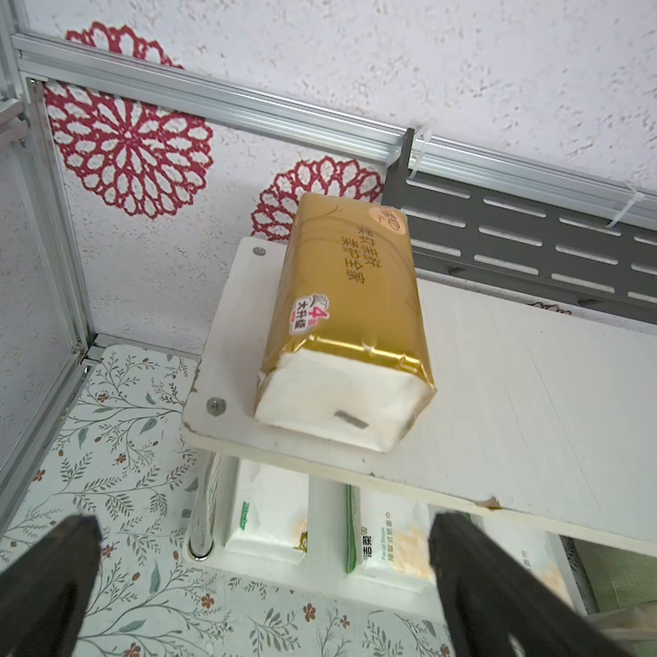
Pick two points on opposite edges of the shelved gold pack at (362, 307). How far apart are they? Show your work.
Physical span ≈ 15.7 cm
Endpoints: (335, 439), (384, 207)
Apparent span = sqrt((384 - 335)^2 + (439 - 207)^2) = 237 px
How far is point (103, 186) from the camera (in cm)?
50.8
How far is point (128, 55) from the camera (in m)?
0.40
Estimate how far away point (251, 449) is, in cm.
21.3
